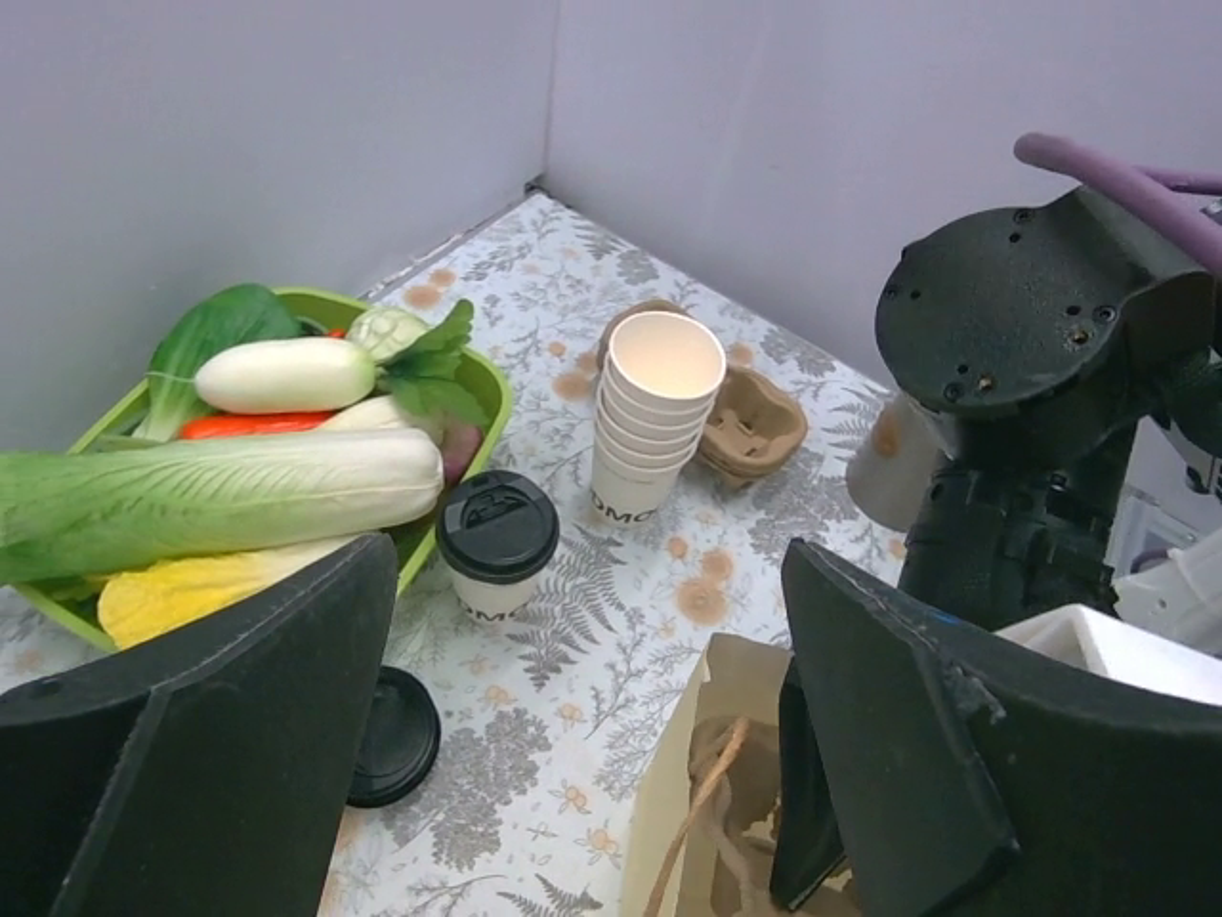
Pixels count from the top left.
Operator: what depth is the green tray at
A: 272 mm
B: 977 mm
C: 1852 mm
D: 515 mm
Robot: D
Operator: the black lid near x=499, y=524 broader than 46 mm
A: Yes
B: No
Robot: A
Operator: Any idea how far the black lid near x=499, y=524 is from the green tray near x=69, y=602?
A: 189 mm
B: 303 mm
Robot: B
